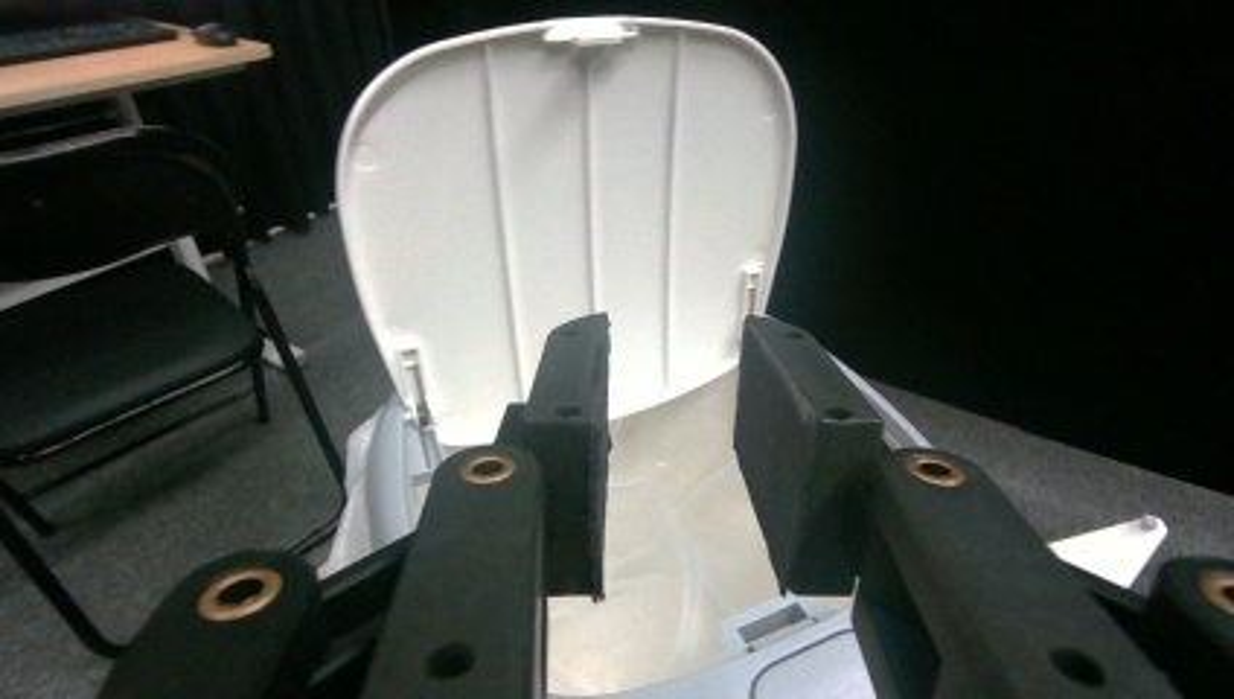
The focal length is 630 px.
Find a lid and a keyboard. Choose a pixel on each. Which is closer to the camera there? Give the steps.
Lid: at (568, 149), depth ≈ 21.3 cm
Keyboard: at (48, 42), depth ≈ 112.1 cm
Comparison: 21.3 < 112.1
Closer: lid
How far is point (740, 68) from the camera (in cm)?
22.0
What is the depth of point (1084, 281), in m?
1.123
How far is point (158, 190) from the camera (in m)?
0.776
